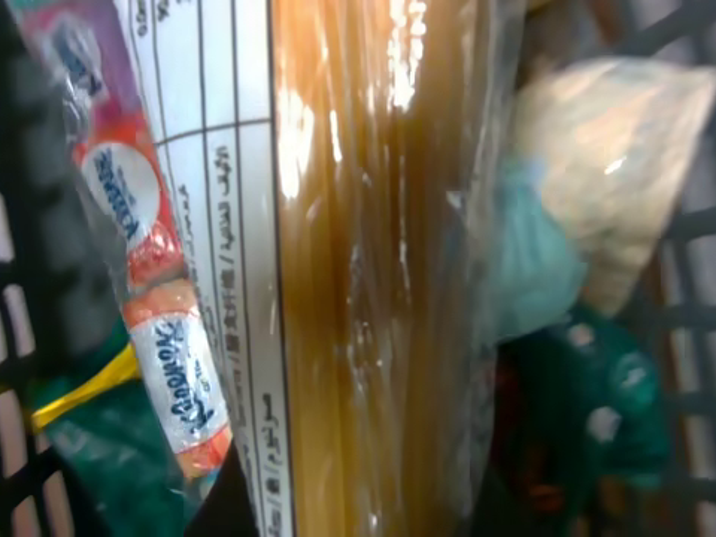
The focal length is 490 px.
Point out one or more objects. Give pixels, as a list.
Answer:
- spaghetti packet [375, 269]

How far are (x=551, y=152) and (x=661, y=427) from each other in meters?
0.125

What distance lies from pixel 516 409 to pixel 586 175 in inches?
3.62

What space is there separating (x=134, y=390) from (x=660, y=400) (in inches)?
7.68

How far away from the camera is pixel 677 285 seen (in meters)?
0.194

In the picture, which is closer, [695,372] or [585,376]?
[585,376]

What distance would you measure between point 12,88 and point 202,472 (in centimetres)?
17.9

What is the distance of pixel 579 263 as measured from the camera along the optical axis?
14.6 cm

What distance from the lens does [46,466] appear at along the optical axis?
17.7cm

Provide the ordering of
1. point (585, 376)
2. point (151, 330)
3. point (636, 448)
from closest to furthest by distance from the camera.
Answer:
point (151, 330) < point (585, 376) < point (636, 448)

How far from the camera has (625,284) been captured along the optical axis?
0.556 ft

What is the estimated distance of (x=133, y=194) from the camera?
0.458 ft

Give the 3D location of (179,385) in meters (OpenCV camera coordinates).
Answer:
(-0.049, 0.032, 0.133)

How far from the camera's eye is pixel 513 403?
186mm

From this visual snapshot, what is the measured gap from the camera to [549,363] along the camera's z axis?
17.4cm

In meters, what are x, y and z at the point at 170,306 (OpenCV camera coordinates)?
(-0.052, 0.010, 0.135)

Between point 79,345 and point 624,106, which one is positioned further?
point 79,345

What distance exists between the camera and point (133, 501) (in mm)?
165
